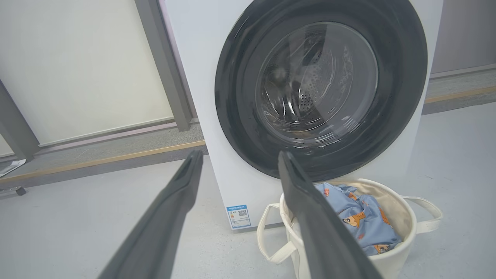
Horizontal move in the image needed to bring the small blue label sticker to the blue garment at pixel (357,208): right.
the on-screen vertical direction for getting the white front-loading washing machine at pixel (307,69) to the small blue label sticker is down
Sliding the white front-loading washing machine at pixel (307,69) over to the blue garment at pixel (357,208) would move it in the image in this vertical direction: down.
